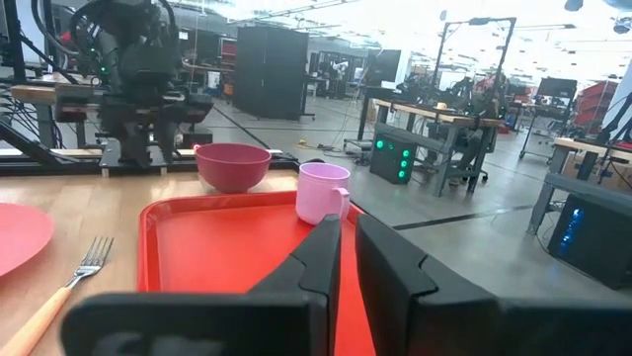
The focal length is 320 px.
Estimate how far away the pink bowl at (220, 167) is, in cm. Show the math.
True span ≈ 13.6 cm
Edge pixels: (197, 168), (268, 168)
Span in pixels = 268 - 197 = 71 px
Distance = focal length × true span / span in pixels = 320 × 13.6 / 71 = 61.3 cm
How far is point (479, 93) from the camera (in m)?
3.682
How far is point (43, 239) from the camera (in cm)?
39.3
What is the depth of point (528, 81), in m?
5.479
